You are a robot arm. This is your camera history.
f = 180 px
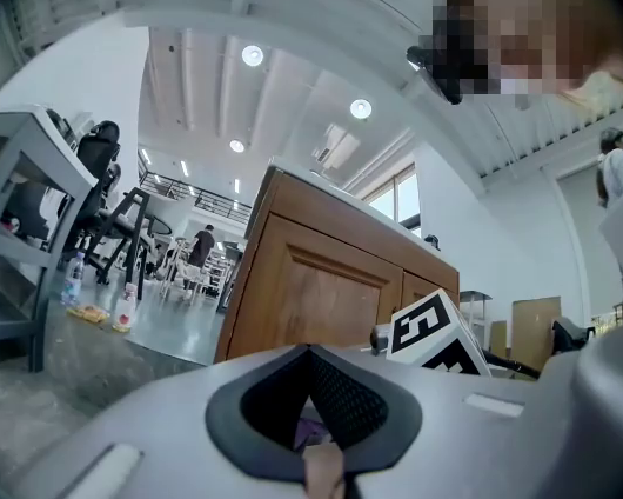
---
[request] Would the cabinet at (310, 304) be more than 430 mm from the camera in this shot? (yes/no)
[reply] No
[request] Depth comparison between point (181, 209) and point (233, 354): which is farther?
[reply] point (181, 209)
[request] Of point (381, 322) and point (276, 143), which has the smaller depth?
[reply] point (381, 322)
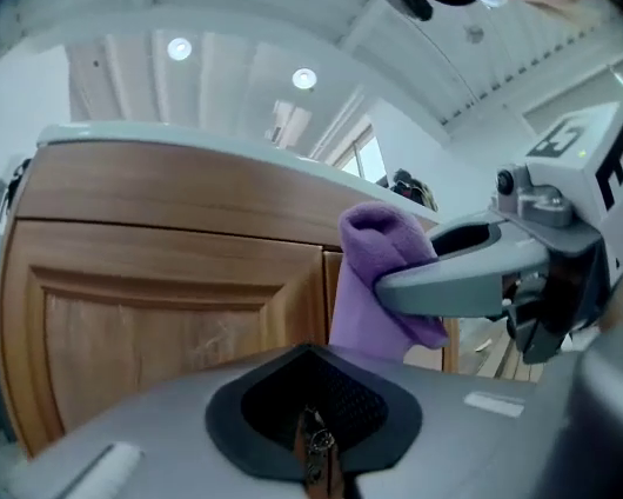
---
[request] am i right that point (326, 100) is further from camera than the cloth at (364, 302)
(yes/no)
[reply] Yes
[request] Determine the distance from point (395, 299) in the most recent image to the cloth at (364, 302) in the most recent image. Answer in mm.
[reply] 22
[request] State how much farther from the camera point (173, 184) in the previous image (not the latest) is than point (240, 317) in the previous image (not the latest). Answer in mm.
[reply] 5398
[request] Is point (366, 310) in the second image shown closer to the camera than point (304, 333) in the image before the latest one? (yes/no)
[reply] Yes
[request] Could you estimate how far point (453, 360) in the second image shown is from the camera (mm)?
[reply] 221
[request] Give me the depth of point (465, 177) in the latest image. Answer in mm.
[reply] 1967
